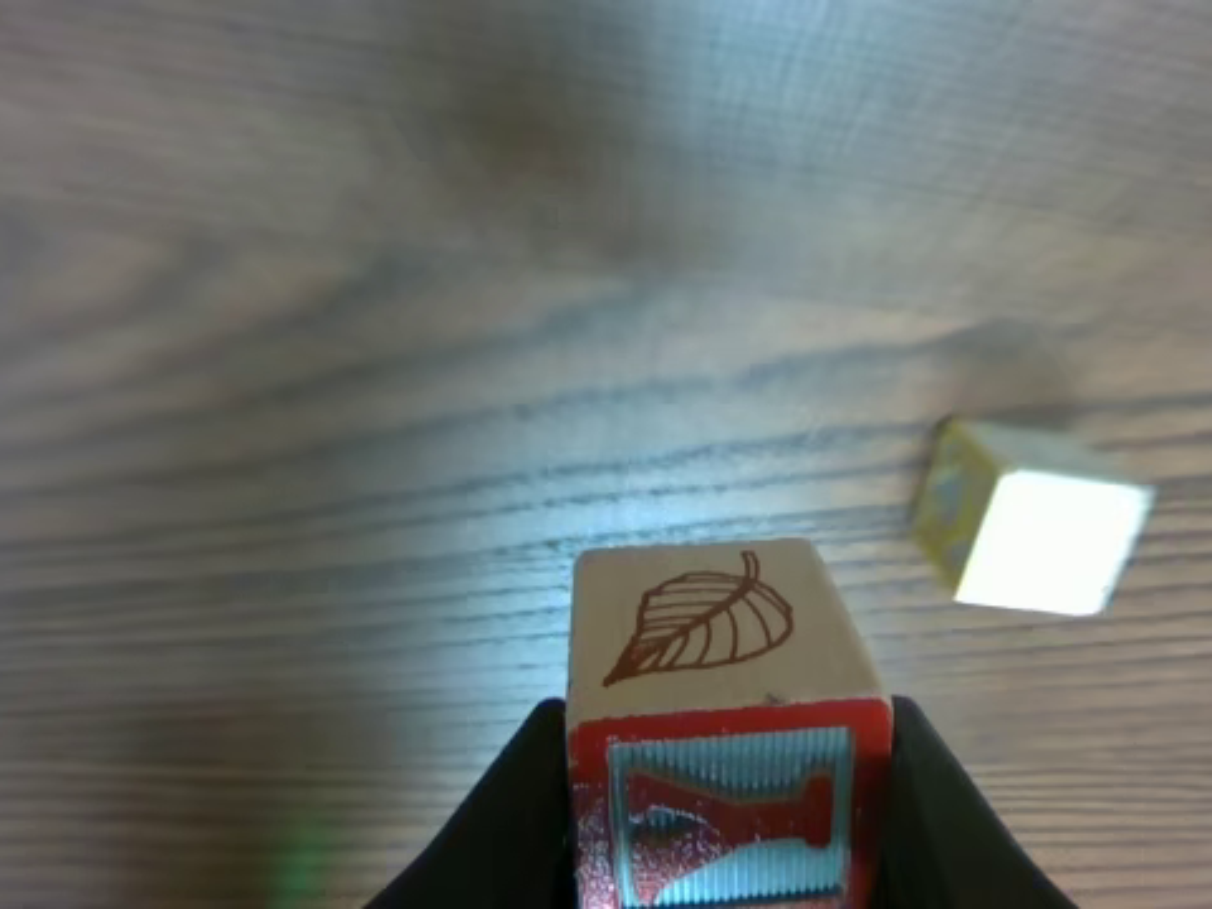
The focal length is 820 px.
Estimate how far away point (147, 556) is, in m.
0.170
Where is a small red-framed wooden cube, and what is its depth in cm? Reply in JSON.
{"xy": [728, 703], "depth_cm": 7.7}
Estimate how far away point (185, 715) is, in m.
0.186
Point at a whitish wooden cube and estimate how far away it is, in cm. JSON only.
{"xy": [1031, 508], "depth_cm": 15.7}
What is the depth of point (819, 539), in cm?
18.8
